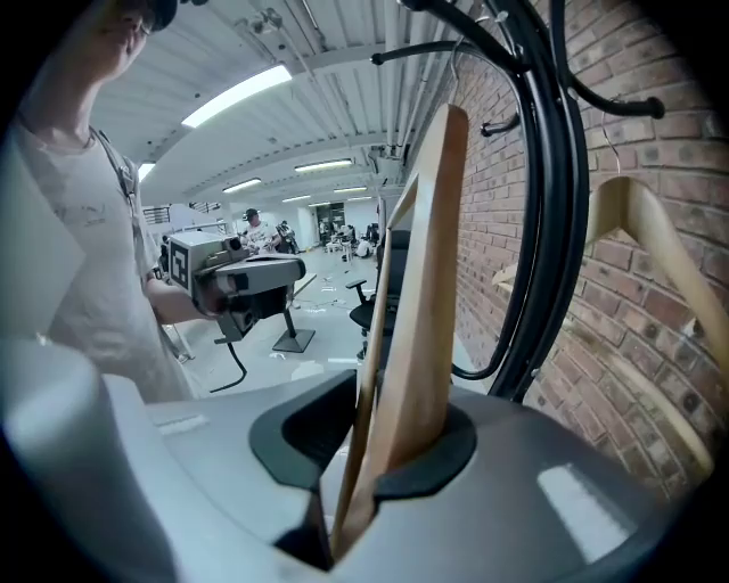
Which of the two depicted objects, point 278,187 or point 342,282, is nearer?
point 342,282

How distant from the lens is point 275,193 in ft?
12.511

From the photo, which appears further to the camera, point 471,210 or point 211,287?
point 471,210

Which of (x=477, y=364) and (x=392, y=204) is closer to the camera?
(x=477, y=364)

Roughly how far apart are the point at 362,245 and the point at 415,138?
8.139 feet

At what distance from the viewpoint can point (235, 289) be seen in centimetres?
16.3

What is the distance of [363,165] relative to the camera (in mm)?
3563

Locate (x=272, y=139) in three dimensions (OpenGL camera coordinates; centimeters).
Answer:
(-170.2, 266.3, -225.5)

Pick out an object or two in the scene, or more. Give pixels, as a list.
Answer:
- matching wooden hanger [654, 238]

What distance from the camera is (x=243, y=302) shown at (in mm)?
184

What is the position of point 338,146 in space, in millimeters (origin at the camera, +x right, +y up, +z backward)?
(-530, 2562, -2552)

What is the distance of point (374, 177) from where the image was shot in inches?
145.51

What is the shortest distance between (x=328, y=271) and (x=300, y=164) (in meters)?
2.482

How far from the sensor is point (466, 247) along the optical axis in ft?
3.421

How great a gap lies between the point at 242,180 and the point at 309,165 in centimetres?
182.2

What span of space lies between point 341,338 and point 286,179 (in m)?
4.185

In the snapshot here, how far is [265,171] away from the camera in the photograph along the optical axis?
311.1cm

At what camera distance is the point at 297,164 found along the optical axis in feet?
10.165
